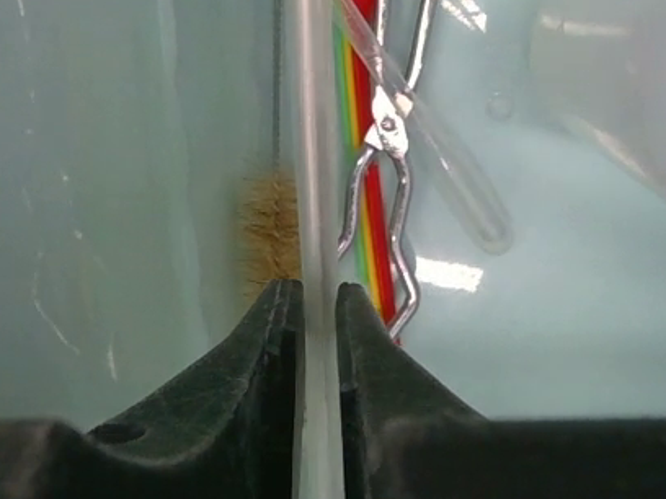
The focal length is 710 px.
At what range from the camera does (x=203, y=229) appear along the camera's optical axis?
21.6 centimetres

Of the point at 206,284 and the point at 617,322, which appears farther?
the point at 617,322

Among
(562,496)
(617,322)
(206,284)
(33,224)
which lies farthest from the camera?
(617,322)

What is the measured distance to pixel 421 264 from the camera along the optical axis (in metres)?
0.23

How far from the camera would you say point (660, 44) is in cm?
11.8

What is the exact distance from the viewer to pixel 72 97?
0.437 ft

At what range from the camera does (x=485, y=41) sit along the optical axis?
206 mm

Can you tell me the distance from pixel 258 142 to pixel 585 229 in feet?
0.35

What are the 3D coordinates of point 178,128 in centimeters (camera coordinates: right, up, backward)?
(-4.5, 3.6, -20.7)

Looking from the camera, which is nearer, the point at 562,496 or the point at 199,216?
the point at 562,496

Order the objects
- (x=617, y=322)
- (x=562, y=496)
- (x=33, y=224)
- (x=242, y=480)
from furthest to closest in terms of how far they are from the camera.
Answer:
(x=617, y=322) > (x=33, y=224) > (x=242, y=480) > (x=562, y=496)

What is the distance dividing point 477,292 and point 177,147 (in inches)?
4.25

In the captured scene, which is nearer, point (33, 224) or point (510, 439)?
point (510, 439)

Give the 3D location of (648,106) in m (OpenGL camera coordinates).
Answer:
(0.055, 0.025, -0.120)

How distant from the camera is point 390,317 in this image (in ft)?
0.78

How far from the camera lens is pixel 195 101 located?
21.4 cm

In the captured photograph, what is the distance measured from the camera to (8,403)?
0.11 m

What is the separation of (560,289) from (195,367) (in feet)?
0.54

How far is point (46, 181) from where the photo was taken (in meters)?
0.12

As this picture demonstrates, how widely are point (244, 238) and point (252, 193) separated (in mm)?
14

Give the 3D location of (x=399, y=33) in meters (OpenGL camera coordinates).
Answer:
(0.020, 0.064, -0.206)

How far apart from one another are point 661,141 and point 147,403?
93 mm

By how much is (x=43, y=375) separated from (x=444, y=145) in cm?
13.9
